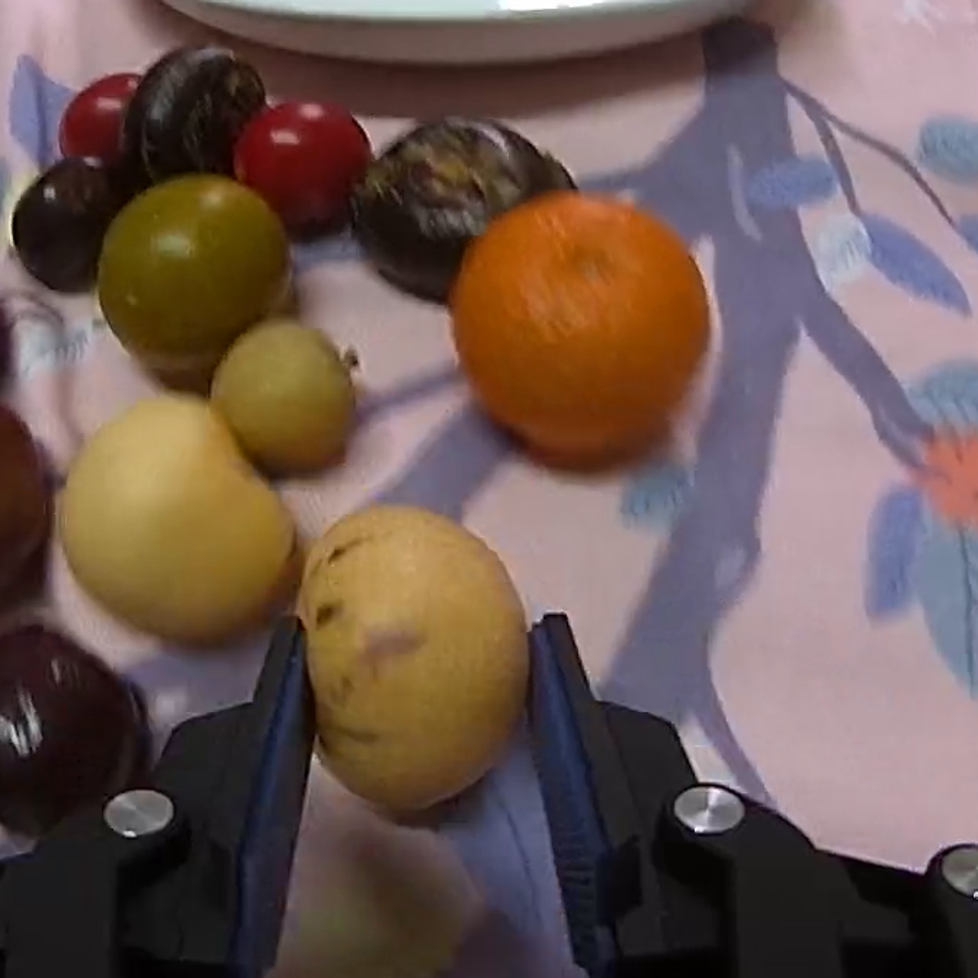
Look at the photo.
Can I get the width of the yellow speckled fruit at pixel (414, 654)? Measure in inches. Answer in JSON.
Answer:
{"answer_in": 1.1}
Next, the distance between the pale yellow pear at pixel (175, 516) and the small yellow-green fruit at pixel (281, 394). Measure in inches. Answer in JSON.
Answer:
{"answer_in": 1.2}
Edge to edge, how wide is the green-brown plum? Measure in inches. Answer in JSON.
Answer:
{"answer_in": 1.5}
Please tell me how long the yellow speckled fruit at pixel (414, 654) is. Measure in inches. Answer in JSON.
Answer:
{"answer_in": 1.6}
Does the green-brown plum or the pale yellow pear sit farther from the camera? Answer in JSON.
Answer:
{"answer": "green-brown plum"}
